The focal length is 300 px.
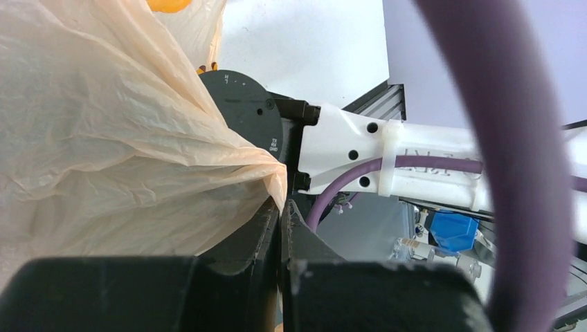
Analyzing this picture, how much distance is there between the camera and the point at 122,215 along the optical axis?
15.7 centimetres

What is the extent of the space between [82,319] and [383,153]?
0.18 metres

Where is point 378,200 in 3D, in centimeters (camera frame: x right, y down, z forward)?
(21.1, 7.6, 73.1)

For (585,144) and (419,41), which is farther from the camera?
(419,41)

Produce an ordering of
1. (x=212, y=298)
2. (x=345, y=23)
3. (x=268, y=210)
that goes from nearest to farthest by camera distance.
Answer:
1. (x=212, y=298)
2. (x=268, y=210)
3. (x=345, y=23)

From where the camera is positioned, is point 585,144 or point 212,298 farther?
point 585,144

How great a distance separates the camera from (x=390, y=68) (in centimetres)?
71.1

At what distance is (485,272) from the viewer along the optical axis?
76.2 cm

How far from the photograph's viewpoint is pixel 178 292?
3.1cm

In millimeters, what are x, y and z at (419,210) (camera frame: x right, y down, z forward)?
(429, 138, 1007)

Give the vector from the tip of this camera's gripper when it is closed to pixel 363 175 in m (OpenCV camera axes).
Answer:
(0.053, -0.013, 0.050)

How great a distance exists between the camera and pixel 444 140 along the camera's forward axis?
0.18 meters

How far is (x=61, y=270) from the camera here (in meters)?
0.03

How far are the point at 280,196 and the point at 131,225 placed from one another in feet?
0.28

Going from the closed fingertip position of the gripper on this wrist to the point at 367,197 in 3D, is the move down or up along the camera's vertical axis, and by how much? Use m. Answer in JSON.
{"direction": "down", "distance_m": 0.046}

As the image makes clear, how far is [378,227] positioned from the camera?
755mm

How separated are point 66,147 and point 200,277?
0.497 feet

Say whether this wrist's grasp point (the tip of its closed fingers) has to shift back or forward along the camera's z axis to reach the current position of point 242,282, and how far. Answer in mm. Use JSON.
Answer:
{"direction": "back", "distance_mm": 104}

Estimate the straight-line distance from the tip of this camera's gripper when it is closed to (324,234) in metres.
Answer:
0.44

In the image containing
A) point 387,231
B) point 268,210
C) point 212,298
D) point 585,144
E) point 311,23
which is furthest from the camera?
point 387,231

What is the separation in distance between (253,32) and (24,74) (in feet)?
0.95

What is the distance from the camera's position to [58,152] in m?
0.15

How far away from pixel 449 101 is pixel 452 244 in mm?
576

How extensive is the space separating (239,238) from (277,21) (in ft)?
1.27

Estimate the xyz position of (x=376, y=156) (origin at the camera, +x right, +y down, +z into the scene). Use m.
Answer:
(0.056, -0.009, 0.196)

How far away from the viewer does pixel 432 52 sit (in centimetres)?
63.7

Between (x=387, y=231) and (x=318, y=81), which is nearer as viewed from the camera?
(x=318, y=81)
